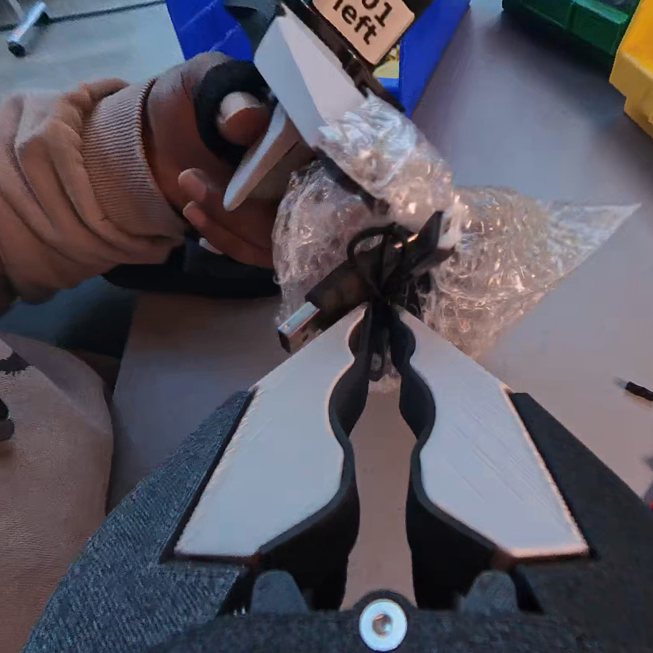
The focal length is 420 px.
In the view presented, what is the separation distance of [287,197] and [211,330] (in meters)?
0.208

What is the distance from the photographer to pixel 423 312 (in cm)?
12.7

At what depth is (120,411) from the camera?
11.40 inches

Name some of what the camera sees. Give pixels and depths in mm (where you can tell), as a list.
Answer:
- grey table (621, 310): 247 mm
- bundled black cable (375, 261)
- bubble-wrap bag (528, 250): 139 mm

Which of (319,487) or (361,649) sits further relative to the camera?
(319,487)

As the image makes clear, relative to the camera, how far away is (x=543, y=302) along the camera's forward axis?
10.34 inches

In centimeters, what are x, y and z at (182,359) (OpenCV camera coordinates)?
(-9.4, 2.3, 30.2)

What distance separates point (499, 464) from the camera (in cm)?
7.3

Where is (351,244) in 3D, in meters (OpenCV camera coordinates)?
(0.007, -0.020, 0.107)

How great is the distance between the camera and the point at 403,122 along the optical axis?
10.4 cm

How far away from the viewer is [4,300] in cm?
34.0

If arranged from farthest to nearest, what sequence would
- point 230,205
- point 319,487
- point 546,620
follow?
1. point 230,205
2. point 319,487
3. point 546,620

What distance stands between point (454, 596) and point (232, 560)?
0.553 feet

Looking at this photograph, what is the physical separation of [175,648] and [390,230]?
3.47 inches

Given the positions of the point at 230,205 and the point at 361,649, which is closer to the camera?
the point at 361,649

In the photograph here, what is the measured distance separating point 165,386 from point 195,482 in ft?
0.758

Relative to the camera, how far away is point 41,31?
2.674 m

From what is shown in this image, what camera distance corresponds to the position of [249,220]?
19.8 centimetres
